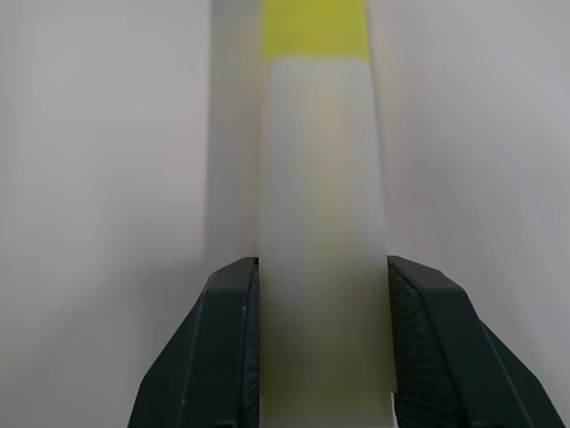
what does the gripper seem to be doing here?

gripping or holding an object

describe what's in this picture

Two dark gripper fingers are on either side of a blurry, pale bar-like object with a bright yellow section, against a plain whitish background.

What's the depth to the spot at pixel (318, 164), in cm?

9.5 cm.

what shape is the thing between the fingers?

long, straight and roughly rectangular

